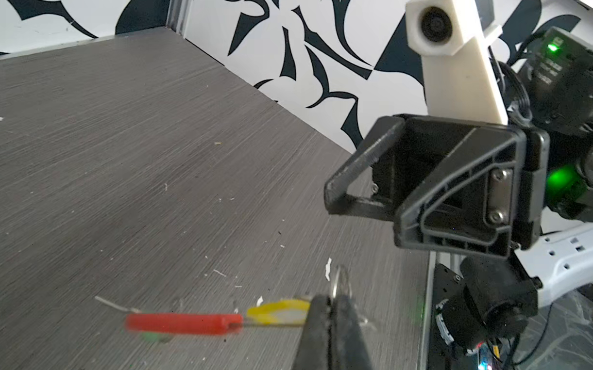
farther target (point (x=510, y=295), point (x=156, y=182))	Point (x=156, y=182)
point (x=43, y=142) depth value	17 inches
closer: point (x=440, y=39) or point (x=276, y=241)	Point (x=440, y=39)
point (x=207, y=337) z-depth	14 inches
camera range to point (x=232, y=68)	32 inches
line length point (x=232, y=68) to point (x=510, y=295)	28 inches
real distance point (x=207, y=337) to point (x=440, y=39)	13 inches
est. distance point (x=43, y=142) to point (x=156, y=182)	5 inches
